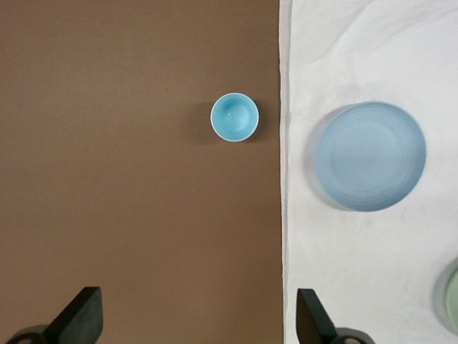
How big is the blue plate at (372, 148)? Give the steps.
Real size ≈ 19.5 cm
Edges: (315, 156), (425, 156)
Size in pixels = 425 − 315 = 110 px
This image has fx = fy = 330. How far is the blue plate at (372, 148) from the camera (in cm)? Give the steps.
Distance from the camera = focal length × real size / size in pixels = 330 × 19.5 / 110 = 58.5 cm
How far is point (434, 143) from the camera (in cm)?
59.6
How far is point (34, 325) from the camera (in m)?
0.70
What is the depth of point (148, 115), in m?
0.61
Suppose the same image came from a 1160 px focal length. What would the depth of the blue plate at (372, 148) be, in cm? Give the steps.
Distance from the camera = focal length × real size / size in pixels = 1160 × 19.5 / 110 = 205.6 cm
